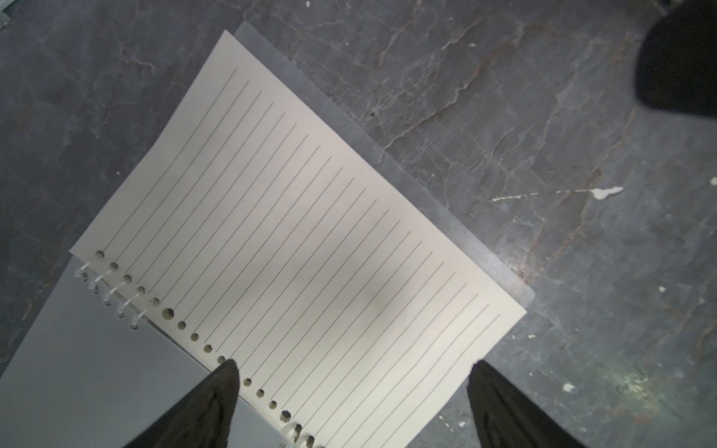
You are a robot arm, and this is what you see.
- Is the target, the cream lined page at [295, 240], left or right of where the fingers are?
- Confirmed: left.
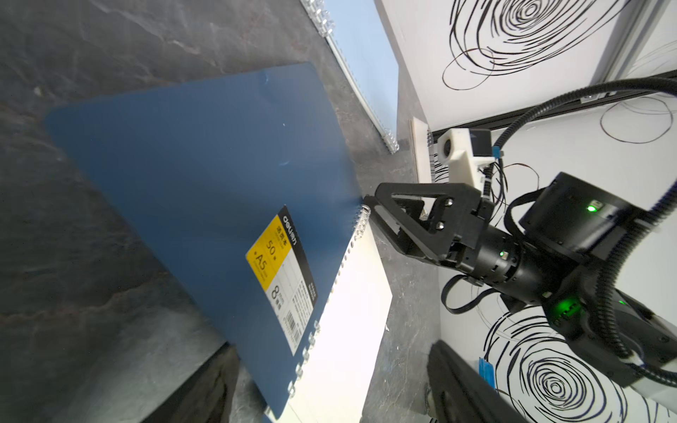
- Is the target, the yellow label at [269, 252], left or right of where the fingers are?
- Confirmed: left.
